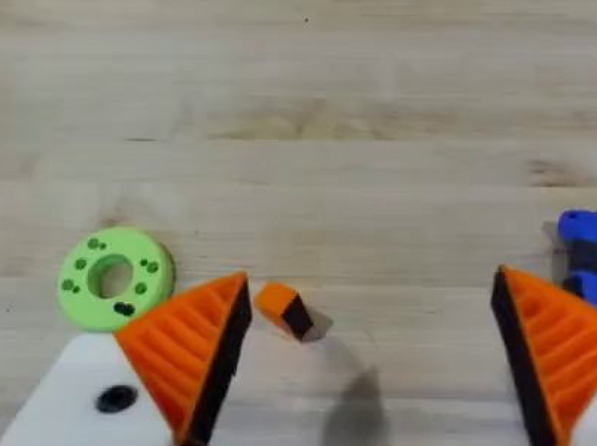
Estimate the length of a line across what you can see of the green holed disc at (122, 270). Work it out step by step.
Physical size ≈ 8.9 cm
Endpoints: (63, 310), (159, 246)
Size in the image = √((159 - 63)² + (310 - 246)²) = 115 px
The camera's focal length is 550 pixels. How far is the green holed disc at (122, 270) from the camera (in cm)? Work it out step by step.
Distance = focal length × physical size / size in the image = 550 × 8.9 / 115 = 42.6 cm
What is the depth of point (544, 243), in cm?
44.7
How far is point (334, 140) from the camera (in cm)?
49.3
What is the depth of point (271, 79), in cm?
52.2
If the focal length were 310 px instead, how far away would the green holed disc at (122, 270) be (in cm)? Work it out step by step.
Distance = focal length × physical size / size in the image = 310 × 8.9 / 115 = 24.0 cm
